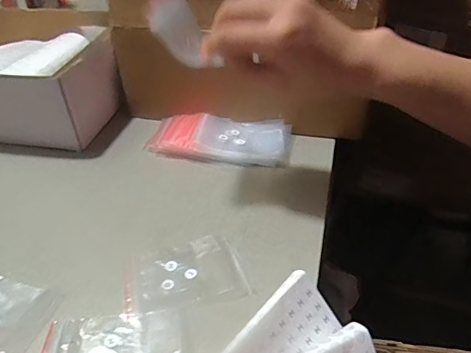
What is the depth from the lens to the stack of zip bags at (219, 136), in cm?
49.5
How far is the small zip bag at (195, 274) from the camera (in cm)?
35.1
